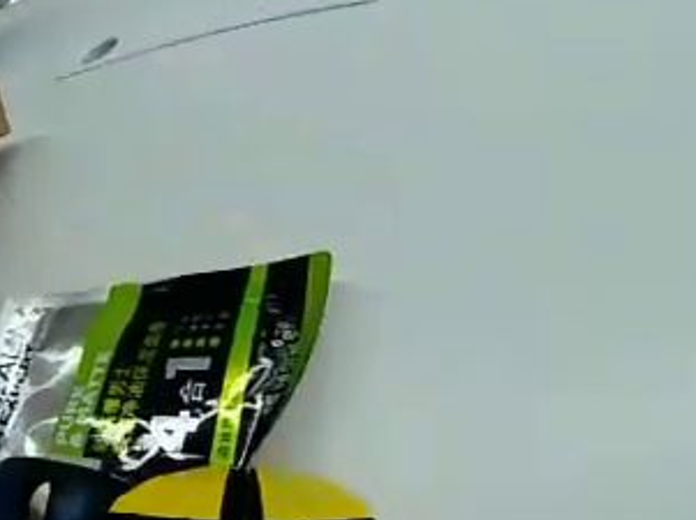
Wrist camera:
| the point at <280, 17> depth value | 32.7 cm |
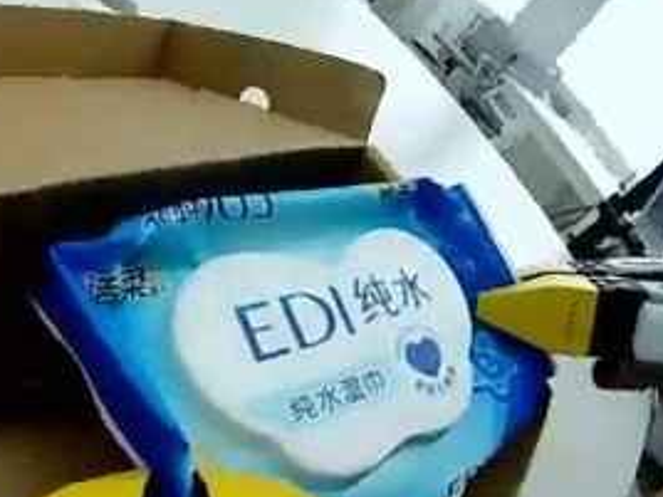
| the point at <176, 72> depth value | 30.6 cm |
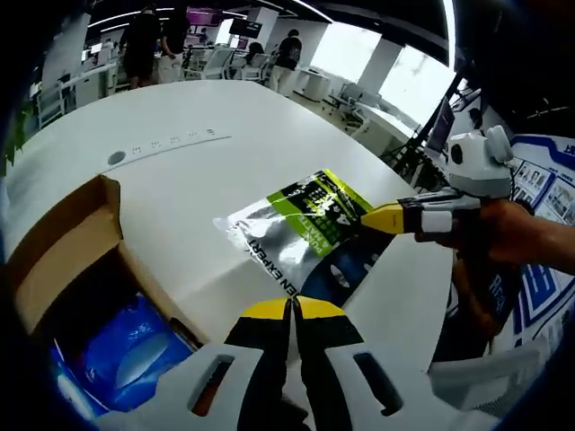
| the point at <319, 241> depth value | 16.6 cm |
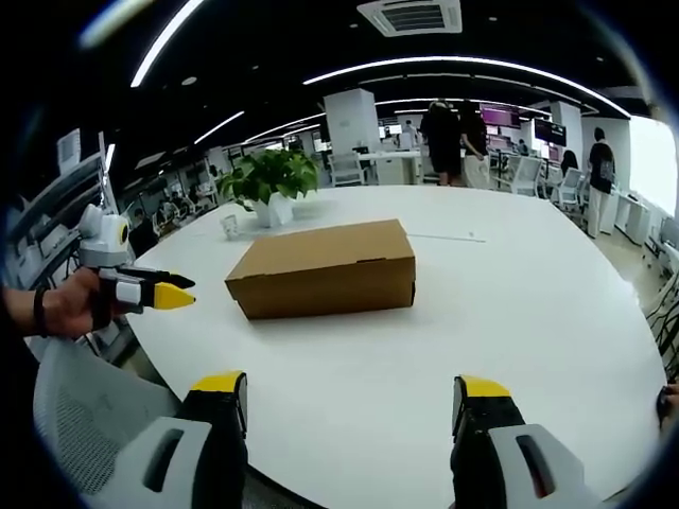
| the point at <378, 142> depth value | 499.1 cm |
